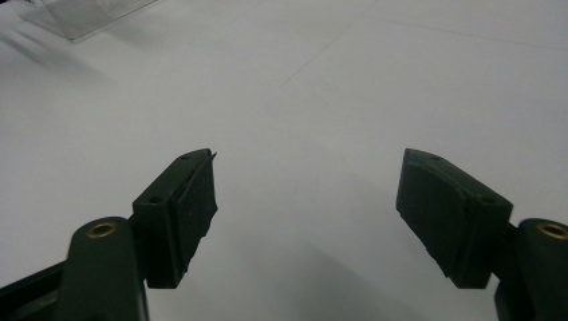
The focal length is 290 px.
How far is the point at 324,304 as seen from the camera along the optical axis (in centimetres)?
11.7

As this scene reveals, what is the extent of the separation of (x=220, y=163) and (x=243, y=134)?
2.7cm

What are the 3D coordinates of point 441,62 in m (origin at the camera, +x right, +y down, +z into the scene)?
(0.118, -0.074, 0.217)

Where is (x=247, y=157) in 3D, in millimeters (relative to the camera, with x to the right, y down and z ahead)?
(-22, -2, 176)

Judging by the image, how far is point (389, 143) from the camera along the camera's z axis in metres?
0.170

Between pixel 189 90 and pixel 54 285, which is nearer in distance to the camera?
pixel 54 285

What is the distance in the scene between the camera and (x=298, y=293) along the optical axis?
0.397 ft

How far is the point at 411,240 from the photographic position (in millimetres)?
130

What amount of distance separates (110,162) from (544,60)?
0.305 meters

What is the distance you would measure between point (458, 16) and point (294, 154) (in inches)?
8.50

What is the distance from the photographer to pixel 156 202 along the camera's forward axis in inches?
2.76

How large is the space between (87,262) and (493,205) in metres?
0.087

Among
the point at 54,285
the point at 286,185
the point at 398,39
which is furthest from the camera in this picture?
the point at 398,39

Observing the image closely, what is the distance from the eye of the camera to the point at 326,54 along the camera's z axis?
0.797 feet

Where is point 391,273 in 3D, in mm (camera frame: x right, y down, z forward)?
(45, 48, 122)

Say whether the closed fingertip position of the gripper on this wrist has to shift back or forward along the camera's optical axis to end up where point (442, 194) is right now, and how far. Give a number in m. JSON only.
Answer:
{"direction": "back", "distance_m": 0.036}

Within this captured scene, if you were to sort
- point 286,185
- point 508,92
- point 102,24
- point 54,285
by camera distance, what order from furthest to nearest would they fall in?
point 102,24 → point 508,92 → point 286,185 → point 54,285

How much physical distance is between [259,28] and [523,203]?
0.254m

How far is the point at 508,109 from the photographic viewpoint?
0.177 meters

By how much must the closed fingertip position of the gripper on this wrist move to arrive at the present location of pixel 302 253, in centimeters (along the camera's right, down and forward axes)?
(0.0, 3.6, 2.0)

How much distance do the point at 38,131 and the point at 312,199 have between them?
0.215 metres

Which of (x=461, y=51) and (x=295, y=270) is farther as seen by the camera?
(x=461, y=51)

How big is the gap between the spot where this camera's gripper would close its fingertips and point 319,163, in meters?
0.055

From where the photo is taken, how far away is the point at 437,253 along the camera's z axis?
0.080m

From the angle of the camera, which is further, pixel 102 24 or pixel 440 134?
pixel 102 24

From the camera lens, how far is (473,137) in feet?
0.543

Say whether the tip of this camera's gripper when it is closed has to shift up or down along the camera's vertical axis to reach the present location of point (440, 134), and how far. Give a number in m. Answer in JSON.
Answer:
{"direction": "up", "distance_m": 0.022}
